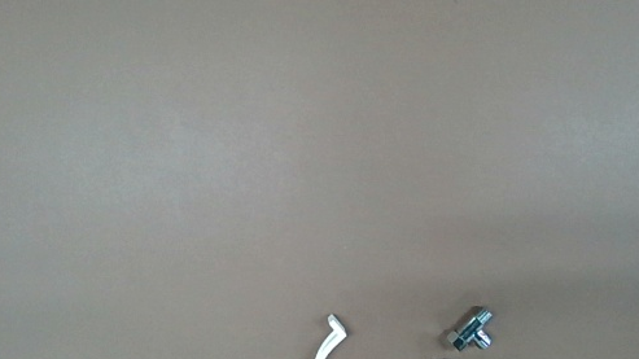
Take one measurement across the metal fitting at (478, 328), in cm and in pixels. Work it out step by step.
True span ≈ 5.7 cm
Edges: (459, 349), (492, 314)
Span in the image = √((492 − 459)² + (349 − 314)²) = 48 px
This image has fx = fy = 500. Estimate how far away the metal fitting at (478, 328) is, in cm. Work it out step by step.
Distance from the camera = focal length × true span ÷ span in the image = 500 × 5.7 ÷ 48 = 59.4 cm
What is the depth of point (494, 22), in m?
0.594
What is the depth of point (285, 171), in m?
0.603
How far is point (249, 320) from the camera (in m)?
0.612
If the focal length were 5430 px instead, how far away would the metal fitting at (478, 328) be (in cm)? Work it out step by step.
Distance from the camera = focal length × true span ÷ span in the image = 5430 × 5.7 ÷ 48 = 644.8 cm
